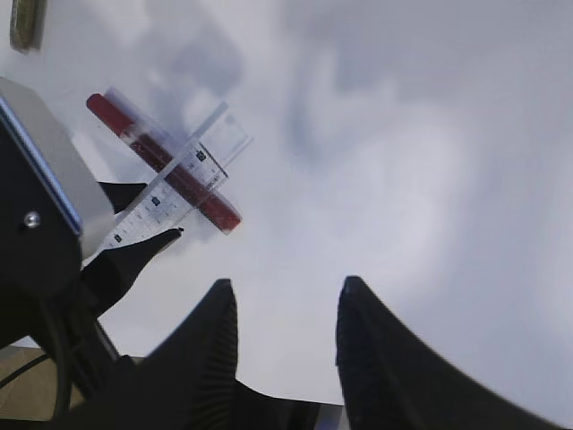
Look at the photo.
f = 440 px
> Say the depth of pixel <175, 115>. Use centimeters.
29.1 cm.
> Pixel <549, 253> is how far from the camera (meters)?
0.244 m.
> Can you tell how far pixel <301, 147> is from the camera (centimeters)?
27.0 cm.
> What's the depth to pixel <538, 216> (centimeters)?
24.0 cm.
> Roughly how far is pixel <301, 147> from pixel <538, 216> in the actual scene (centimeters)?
13.7 cm.
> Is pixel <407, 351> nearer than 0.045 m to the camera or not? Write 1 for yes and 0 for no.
0
